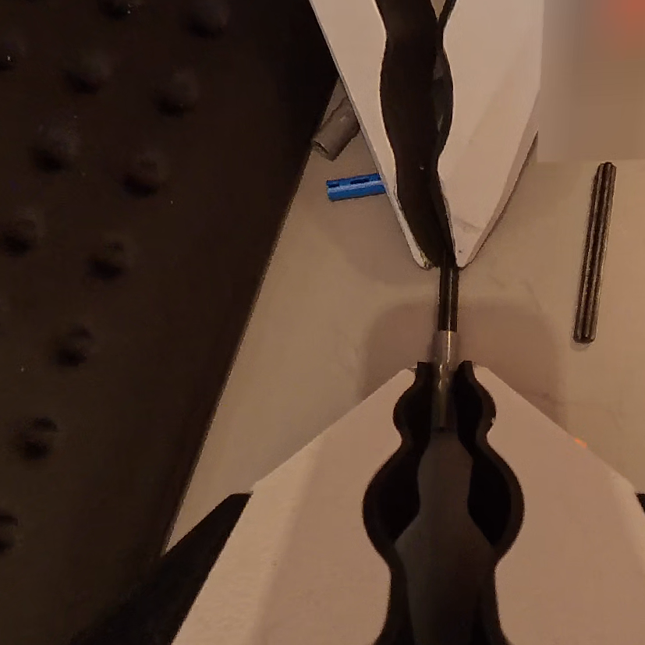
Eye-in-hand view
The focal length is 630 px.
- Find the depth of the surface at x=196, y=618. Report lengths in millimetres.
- about 73 mm
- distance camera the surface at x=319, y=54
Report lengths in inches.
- about 7.1 in
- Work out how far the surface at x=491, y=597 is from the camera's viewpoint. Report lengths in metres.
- about 0.070 m
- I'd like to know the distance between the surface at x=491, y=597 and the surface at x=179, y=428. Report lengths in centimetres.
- about 9.9 cm
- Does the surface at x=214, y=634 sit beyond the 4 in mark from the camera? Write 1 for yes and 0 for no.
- 0
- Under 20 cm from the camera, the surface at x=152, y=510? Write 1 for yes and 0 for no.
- 1
